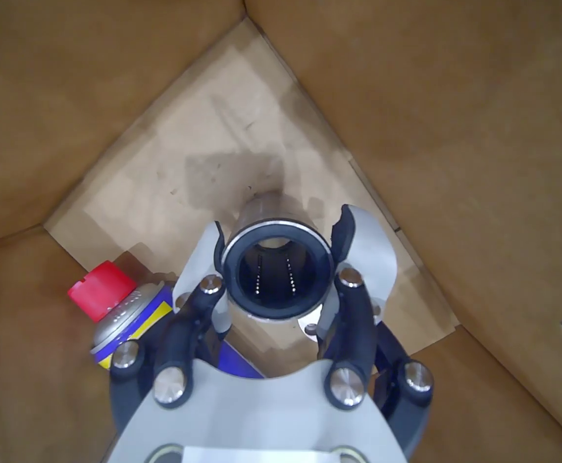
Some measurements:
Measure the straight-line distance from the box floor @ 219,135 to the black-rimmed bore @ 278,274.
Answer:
9.9 cm
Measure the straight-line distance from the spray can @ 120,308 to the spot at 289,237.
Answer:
12.1 cm
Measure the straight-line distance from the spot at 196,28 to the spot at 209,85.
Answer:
3.2 cm
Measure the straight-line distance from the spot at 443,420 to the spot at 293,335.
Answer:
12.1 cm
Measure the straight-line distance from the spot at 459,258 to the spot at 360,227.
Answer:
5.6 cm
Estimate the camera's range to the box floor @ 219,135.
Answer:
15.3 cm
